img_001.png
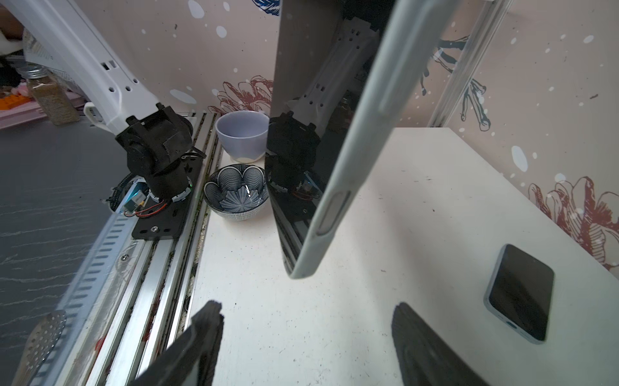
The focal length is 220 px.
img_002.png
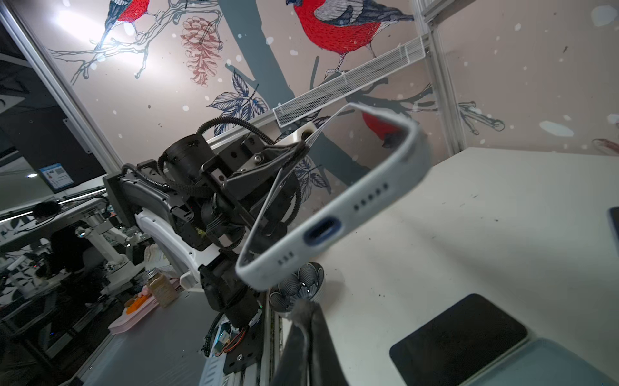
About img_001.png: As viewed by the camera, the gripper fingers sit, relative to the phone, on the left.
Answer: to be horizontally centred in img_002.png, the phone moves left.
